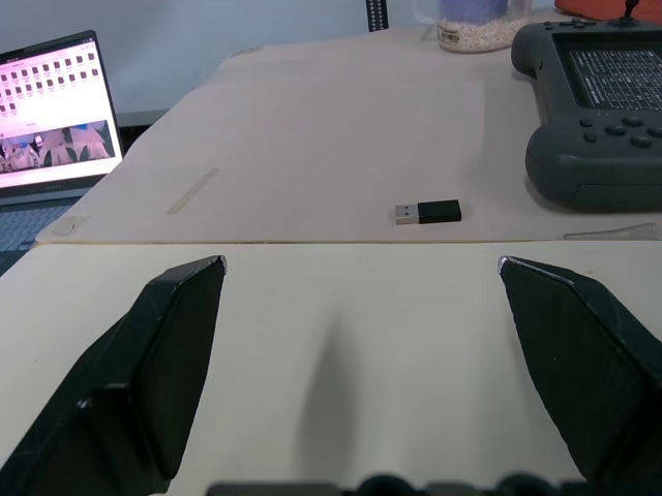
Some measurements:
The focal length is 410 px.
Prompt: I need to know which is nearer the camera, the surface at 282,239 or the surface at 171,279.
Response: the surface at 171,279

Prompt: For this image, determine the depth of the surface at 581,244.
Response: 18.5 centimeters

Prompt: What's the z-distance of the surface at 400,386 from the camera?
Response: 14.6 centimeters

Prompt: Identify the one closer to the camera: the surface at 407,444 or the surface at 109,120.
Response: the surface at 407,444

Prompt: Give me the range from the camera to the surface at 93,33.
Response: 62.3 centimeters

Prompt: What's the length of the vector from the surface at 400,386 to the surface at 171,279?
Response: 9.9 centimeters

